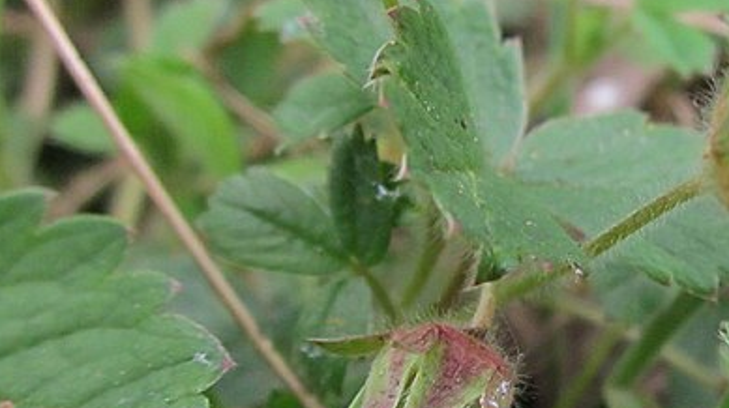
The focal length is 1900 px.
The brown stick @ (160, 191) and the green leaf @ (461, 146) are 2.0 cm apart.
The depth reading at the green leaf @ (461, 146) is 8.3 cm.
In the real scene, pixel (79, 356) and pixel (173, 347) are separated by 0.5 cm, point to point.
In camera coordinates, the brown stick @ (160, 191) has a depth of 9.5 cm.
